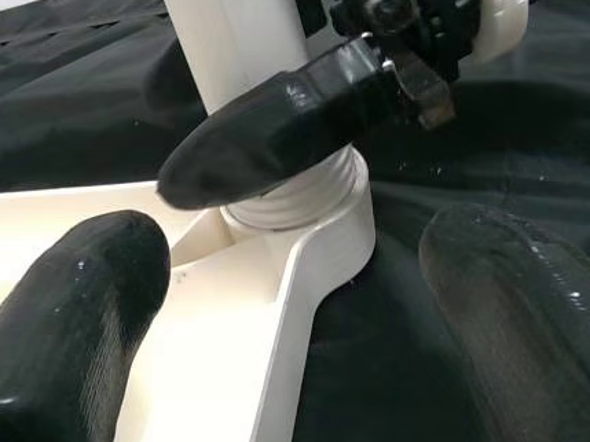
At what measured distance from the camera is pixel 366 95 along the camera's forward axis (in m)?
0.152

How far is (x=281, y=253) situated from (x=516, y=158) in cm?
11.0

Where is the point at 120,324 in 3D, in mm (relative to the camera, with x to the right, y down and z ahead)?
(-25, 15, 78)

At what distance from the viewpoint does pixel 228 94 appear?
0.171 m

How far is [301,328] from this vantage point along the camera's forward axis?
0.184 meters

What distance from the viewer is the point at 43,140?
33.4 centimetres

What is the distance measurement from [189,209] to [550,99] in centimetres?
17.3

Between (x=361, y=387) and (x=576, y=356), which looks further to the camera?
(x=361, y=387)

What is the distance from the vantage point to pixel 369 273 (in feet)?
0.708

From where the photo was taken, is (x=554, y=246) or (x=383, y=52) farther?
(x=383, y=52)

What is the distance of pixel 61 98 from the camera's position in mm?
342

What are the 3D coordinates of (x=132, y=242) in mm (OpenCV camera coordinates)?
(-26, 3, 88)

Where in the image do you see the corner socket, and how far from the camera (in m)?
[301, 210], 0.192 m

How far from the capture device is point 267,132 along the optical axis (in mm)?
153

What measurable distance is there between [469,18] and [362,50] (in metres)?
0.031

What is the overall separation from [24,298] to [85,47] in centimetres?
44.0

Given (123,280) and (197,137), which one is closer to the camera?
(123,280)

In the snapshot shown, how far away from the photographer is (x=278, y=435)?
15.7cm
